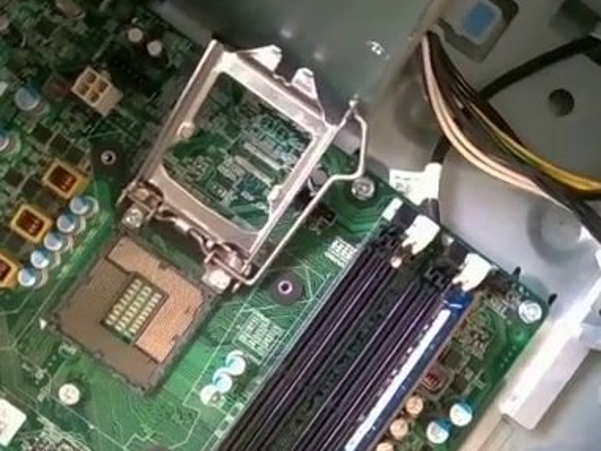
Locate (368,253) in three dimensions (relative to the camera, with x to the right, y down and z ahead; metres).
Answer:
(0.023, 0.010, 0.210)

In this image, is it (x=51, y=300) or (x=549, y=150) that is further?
(x=549, y=150)

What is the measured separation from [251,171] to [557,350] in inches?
4.98

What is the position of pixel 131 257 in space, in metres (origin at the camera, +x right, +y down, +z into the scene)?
(-0.057, 0.011, 0.210)

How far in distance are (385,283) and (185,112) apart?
0.09 m

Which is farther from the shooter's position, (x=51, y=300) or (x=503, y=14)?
(x=503, y=14)

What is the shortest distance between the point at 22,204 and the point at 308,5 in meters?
0.12

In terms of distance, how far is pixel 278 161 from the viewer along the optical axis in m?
0.22

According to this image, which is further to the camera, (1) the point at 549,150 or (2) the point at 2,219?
(1) the point at 549,150

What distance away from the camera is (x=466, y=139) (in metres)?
0.22

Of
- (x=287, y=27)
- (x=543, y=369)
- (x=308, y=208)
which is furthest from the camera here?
(x=543, y=369)

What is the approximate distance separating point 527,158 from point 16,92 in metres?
0.18

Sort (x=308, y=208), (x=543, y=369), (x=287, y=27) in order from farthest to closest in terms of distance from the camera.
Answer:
(x=543, y=369) → (x=308, y=208) → (x=287, y=27)

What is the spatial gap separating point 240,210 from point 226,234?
1.3cm

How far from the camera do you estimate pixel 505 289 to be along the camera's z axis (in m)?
0.21

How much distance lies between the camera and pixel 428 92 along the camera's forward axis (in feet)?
0.69

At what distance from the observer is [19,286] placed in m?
0.21

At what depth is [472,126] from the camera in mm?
215

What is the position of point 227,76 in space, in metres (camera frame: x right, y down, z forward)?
(-0.025, -0.051, 0.219)

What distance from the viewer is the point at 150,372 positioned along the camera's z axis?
0.682 feet

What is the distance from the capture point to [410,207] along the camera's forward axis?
0.660 feet

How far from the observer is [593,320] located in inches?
8.77
